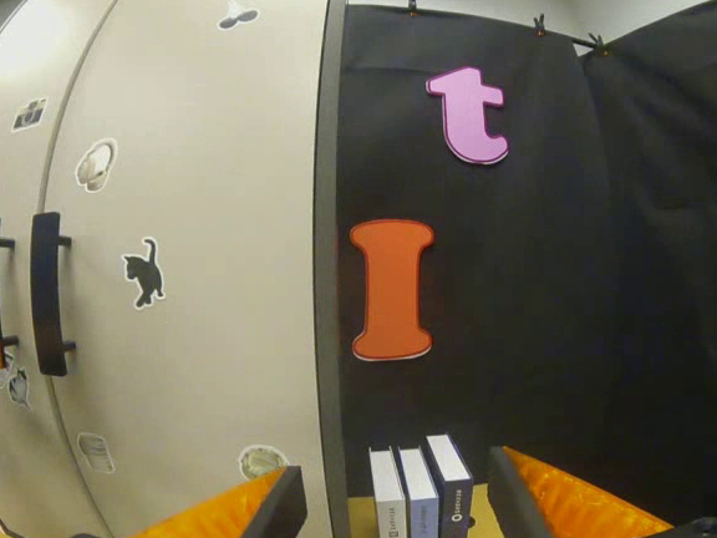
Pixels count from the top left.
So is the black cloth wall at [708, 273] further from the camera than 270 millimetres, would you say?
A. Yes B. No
A. Yes
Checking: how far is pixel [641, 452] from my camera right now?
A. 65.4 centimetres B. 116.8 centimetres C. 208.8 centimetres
A. 65.4 centimetres
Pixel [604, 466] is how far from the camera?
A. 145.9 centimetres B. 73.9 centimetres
B. 73.9 centimetres
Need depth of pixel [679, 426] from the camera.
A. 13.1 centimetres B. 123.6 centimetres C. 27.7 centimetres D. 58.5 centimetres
D. 58.5 centimetres
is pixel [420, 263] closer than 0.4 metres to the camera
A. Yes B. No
B. No
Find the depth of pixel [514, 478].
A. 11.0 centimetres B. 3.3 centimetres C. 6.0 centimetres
A. 11.0 centimetres
